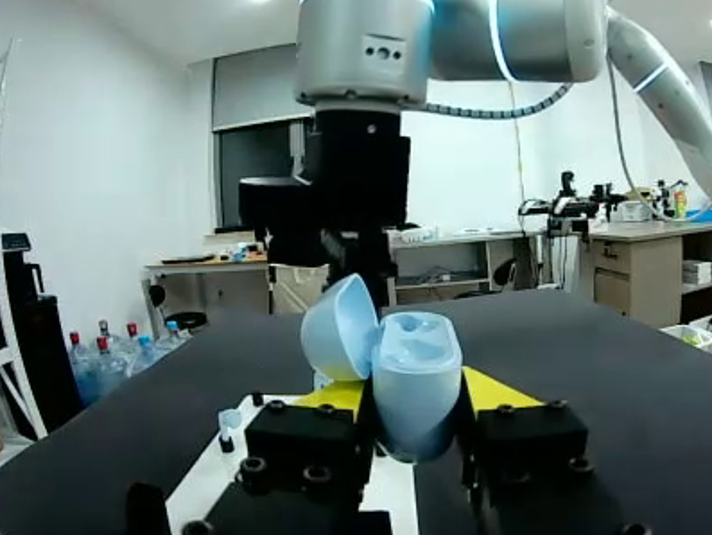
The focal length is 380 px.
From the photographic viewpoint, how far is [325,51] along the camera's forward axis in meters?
0.204

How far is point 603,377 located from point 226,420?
333 millimetres

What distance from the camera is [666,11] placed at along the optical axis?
63.86 inches

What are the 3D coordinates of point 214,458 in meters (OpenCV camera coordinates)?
(-0.112, 0.146, 0.248)

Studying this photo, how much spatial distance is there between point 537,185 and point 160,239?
2.960 metres

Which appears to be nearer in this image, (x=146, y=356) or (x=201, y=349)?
(x=201, y=349)

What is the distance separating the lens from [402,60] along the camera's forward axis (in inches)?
8.08

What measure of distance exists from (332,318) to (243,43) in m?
3.292

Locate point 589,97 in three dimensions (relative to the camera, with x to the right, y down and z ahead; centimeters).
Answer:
(188.4, -137.6, 243.4)

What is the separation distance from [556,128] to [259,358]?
2949 millimetres

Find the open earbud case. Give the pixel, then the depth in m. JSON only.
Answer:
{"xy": [418, 361], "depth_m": 0.102}

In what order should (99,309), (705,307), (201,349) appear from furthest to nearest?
(99,309) > (705,307) > (201,349)

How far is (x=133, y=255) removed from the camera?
233.4 centimetres

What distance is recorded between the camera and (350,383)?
4.30 inches

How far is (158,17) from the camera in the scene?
1967 mm

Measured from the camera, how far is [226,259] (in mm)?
2458

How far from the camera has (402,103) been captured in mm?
225
